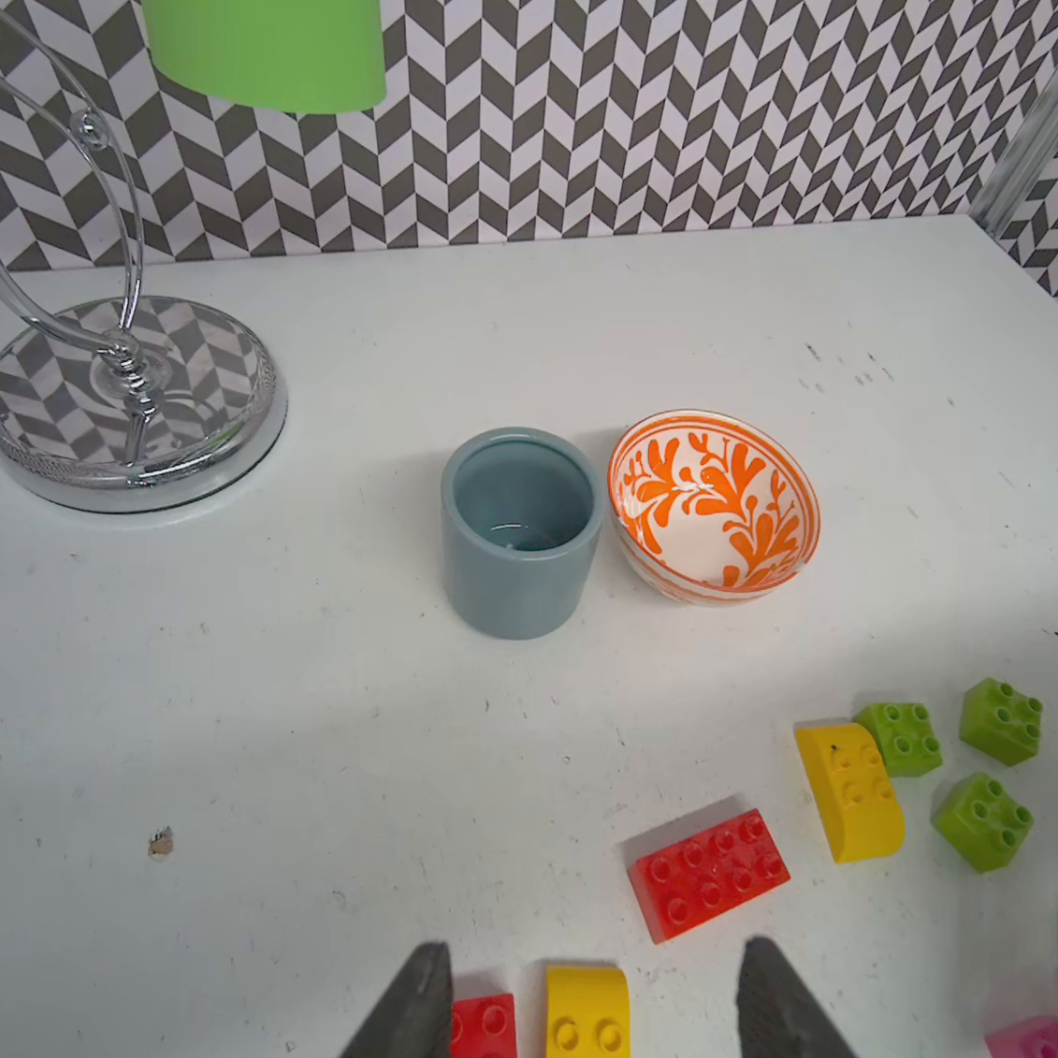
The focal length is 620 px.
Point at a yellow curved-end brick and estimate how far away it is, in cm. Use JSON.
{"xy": [586, 1046], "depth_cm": 23.4}
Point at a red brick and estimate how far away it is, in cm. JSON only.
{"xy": [480, 1053], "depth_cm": 22.8}
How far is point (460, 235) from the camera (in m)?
0.520
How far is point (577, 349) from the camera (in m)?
0.466
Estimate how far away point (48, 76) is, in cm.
35.8
